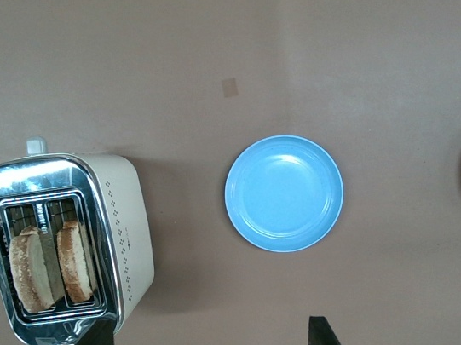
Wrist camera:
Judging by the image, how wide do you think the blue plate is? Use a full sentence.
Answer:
The blue plate is approximately 202 mm in width.
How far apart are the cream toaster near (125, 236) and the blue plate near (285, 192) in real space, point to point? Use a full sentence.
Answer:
The distance from the cream toaster to the blue plate is 271 mm.
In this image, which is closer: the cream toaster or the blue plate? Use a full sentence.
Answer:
Between the cream toaster and the blue plate, the one more in the foreground is the cream toaster.
